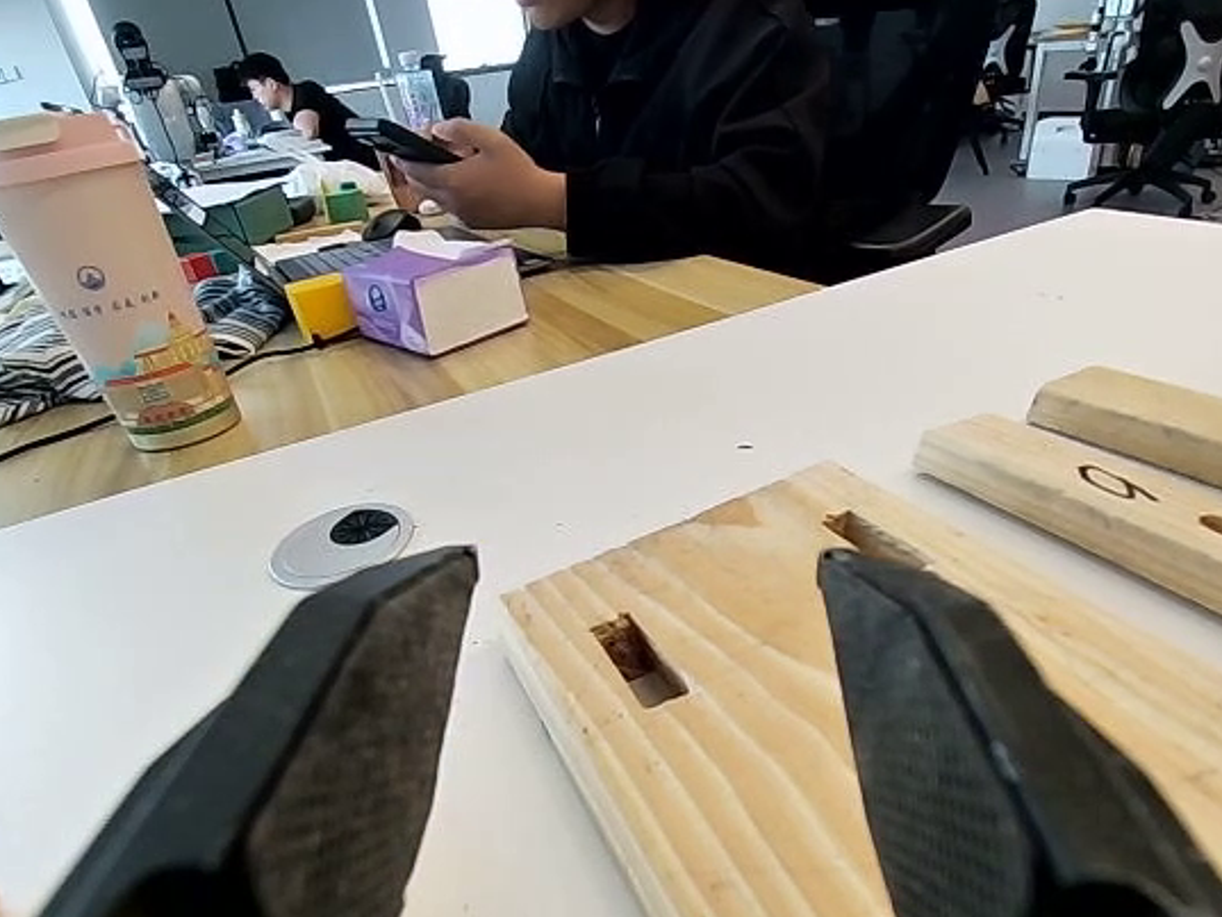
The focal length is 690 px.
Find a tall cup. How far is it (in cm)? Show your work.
Pixel: (58, 180)
Edges: (51, 310), (165, 235)
Size in pixels = sqrt((165 - 51)**2 + (310 - 235)**2) = 136 px
Real size ~ 7.5 cm
Depth = focal length * real size / size in pixels = 690 * 7.5 / 136 = 38.1 cm
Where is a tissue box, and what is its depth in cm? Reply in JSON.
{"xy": [433, 299], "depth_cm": 51.5}
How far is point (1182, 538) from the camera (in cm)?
21.4
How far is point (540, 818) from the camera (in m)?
0.179
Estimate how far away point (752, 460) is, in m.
0.320
